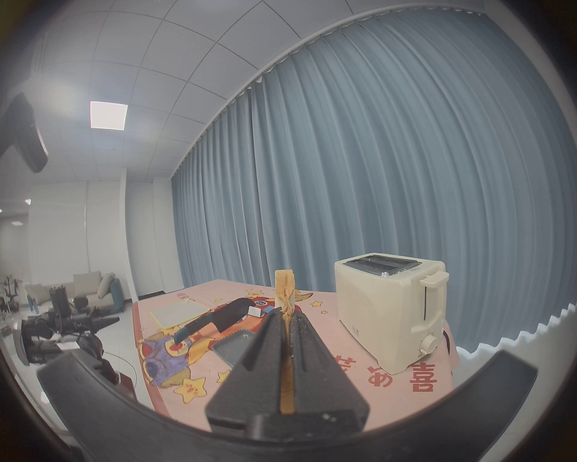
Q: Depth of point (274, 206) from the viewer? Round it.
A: 1.4 meters
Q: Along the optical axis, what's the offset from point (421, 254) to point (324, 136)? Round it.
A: 0.3 meters
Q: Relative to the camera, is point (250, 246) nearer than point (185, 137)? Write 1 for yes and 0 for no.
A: 1
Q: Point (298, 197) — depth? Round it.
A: 1.2 meters
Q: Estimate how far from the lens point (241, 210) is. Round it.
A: 1.6 meters
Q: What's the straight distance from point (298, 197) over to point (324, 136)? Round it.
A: 0.5 meters
